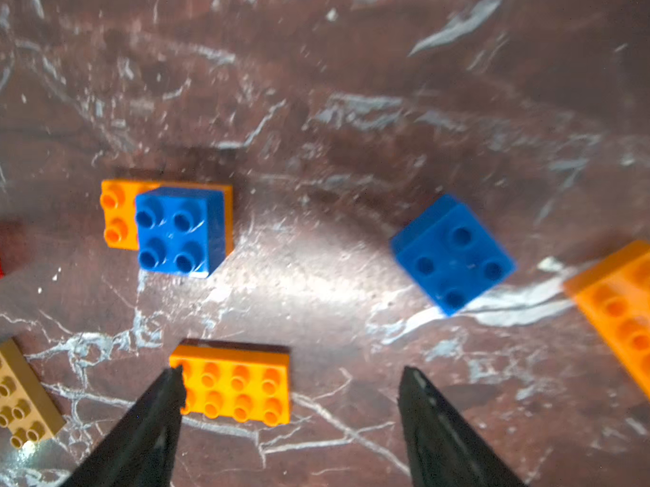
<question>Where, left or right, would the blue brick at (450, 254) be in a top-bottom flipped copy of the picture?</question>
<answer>Right.</answer>
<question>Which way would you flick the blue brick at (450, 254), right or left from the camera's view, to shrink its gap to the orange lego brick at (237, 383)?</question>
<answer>Left.</answer>
